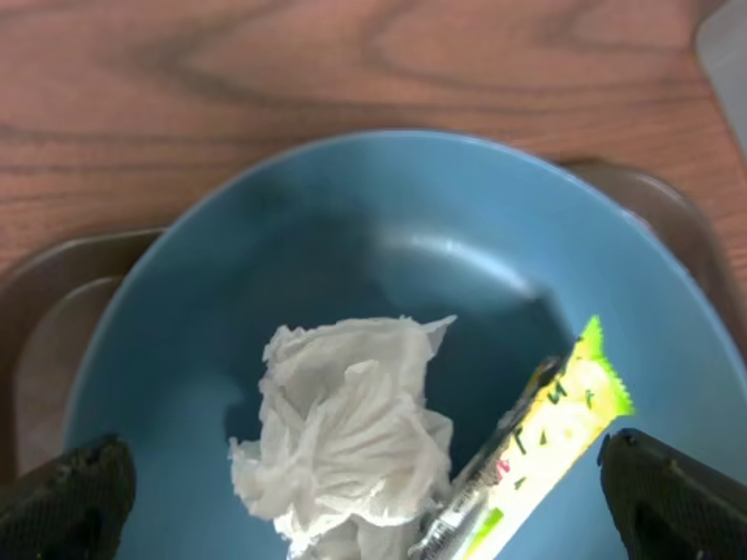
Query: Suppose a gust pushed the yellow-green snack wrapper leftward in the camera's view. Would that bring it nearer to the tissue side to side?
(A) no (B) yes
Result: B
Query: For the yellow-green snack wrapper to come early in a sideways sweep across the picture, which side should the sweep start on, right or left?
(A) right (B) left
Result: A
